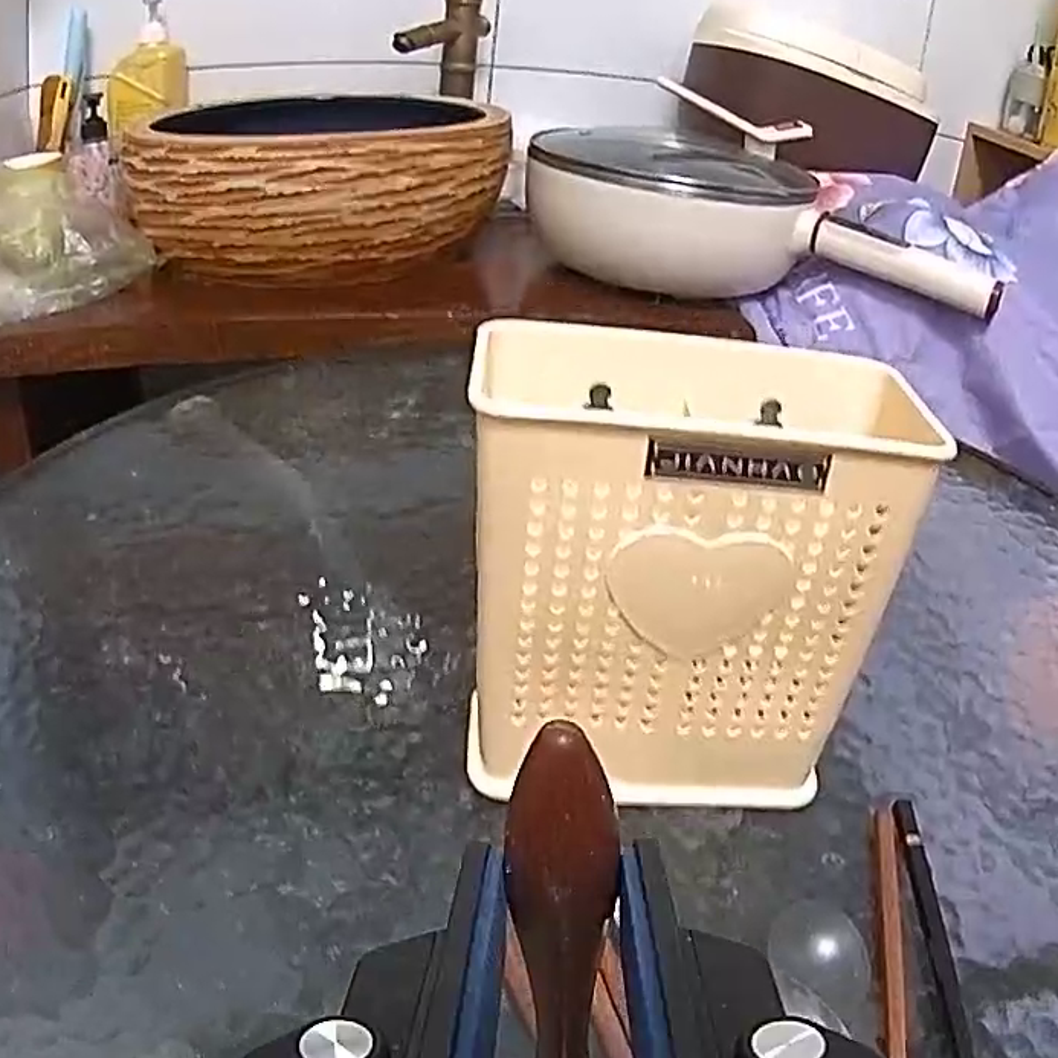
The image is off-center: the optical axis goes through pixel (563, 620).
Where is the dark wooden handle located with respect to the camera? Answer as x, y, z in mm, with axes x right, y up, z backward.
(-1, -34, -114)
